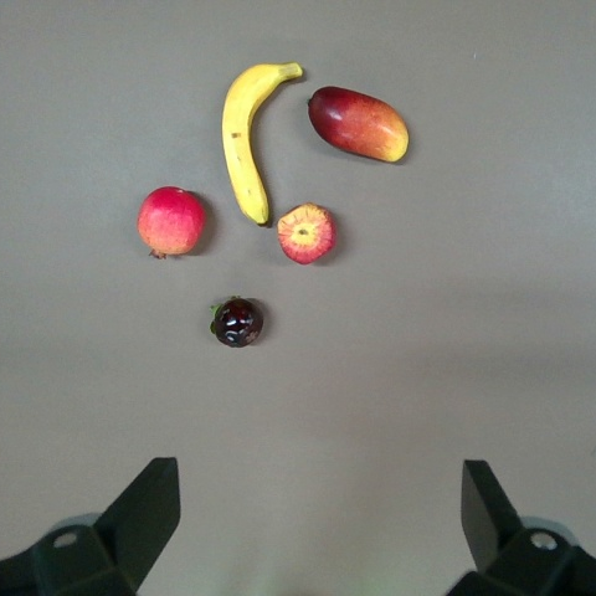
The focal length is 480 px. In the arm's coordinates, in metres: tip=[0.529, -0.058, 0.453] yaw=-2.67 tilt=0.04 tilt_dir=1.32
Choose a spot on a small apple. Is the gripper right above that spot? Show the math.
Small apple: at (306, 232)
Where the gripper would land: (352, 308)
Offset right in the picture ≈ -0.048 m
Offset up in the picture ≈ 0.097 m
Picture right, in the arm's axes = (cos(yaw), sin(yaw)) = (cos(-2.67), sin(-2.67)) = (-0.891, -0.454)
Picture up, in the arm's axes = (-sin(yaw), cos(yaw)) = (0.454, -0.891)
Move = offset right × picture right + offset up × picture up = -0.048 × (-0.891, -0.454) + 0.097 × (0.454, -0.891) = (0.087, -0.065) m
Goal = tip + move = (0.529, -0.058) + (0.087, -0.065) = (0.616, -0.123) m
Distance to move = √(0.087² + (-0.065)²) = 0.109 m
Lined up (within 0.02 m)? 0.109 ≥ 0.02, so no
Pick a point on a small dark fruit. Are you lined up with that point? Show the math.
Small dark fruit: at (236, 323)
Where the gripper would land: (352, 308)
Offset right in the picture ≈ -0.139 m
Offset up in the picture ≈ -0.009 m
Picture right, in the arm's axes = (cos(yaw), sin(yaw)) = (cos(-2.67), sin(-2.67)) = (-0.891, -0.454)
Picture up, in the arm's axes = (-sin(yaw), cos(yaw)) = (0.454, -0.891)
Move = offset right × picture right + offset up × picture up = -0.139 × (-0.891, -0.454) + (-0.009) × (0.454, -0.891) = (0.120, 0.071) m
Goal = tip + move = (0.529, -0.058) + (0.120, 0.071) = (0.649, 0.013) m
Distance to move = √(0.120² + 0.071²) = 0.139 m
Lined up (within 0.02 m)? 0.139 ≥ 0.02, so no
